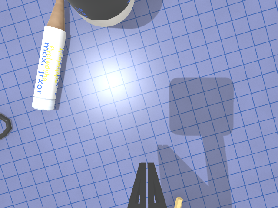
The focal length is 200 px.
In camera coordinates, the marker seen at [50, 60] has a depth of 155 mm.
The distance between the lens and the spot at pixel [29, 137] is 175 mm.
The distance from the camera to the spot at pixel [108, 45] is 167 mm.
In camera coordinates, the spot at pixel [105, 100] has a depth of 170 mm.
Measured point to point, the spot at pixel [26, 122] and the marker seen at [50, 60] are 60 mm apart.
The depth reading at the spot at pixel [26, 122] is 174 mm.
